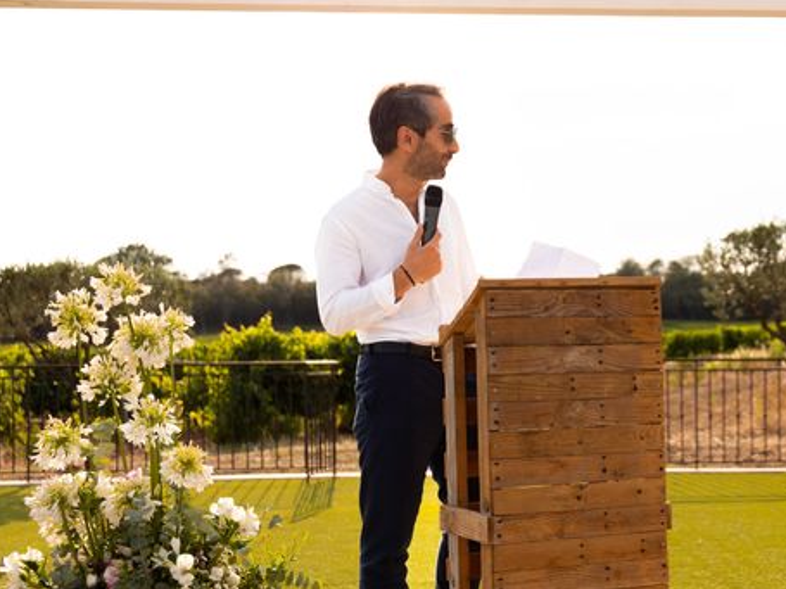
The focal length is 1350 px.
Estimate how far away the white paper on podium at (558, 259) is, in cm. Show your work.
Edges: (517, 272), (601, 271)
True size ≈ 22.6 cm
Size in the image = sqrt((601 - 517)^2 + (272 - 271)^2) = 84 px
Distance from the camera = focal length * true size / size in the image = 1350 * 22.6 / 84 = 363.2 cm
